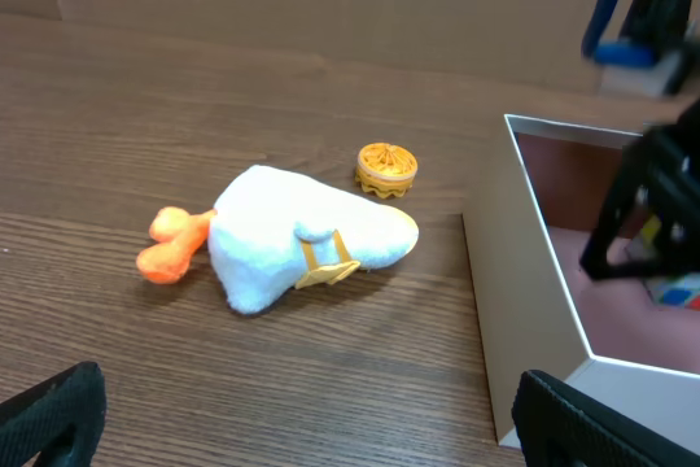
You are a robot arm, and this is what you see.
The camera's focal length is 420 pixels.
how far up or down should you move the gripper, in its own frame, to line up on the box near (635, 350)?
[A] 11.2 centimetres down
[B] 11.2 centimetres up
A
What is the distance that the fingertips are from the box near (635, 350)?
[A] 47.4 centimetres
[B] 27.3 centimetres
B
